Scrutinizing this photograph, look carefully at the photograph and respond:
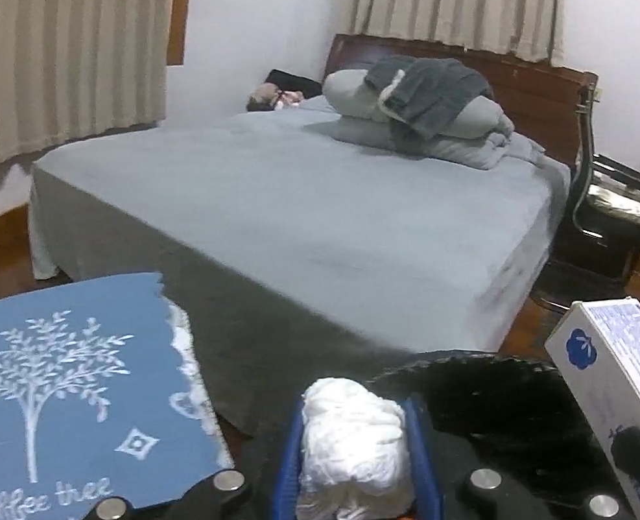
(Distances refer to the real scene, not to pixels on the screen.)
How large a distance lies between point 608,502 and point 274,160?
125.7 centimetres

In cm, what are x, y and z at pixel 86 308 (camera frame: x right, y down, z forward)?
(-27.2, 4.9, 40.1)

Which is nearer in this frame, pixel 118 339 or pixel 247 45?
pixel 118 339

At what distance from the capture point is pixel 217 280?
0.689m

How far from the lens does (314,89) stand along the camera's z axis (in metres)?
2.775

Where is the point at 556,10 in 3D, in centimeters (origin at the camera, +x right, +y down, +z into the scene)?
(131.7, -152.6, 168.2)

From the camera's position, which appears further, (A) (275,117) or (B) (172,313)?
(A) (275,117)

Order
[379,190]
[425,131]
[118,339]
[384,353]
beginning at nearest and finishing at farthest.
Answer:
[118,339] < [384,353] < [379,190] < [425,131]

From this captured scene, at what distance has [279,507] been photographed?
0.068m

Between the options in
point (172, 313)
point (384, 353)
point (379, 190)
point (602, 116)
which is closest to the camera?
point (172, 313)

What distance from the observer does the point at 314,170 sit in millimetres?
1153

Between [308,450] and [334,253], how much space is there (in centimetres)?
56.0

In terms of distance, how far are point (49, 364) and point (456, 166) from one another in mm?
1388

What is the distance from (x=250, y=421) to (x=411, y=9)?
255.7 cm

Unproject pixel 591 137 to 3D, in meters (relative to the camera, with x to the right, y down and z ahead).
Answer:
(0.975, -0.485, 1.163)

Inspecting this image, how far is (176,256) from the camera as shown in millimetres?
756

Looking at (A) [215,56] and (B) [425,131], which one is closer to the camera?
(B) [425,131]

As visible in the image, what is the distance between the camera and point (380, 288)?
58.0 cm

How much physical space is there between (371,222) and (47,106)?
190.3 centimetres

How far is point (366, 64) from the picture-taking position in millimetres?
2524

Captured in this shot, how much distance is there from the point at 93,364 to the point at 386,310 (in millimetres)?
380

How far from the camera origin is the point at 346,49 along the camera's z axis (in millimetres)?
2579

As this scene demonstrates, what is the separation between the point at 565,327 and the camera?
15.2 cm
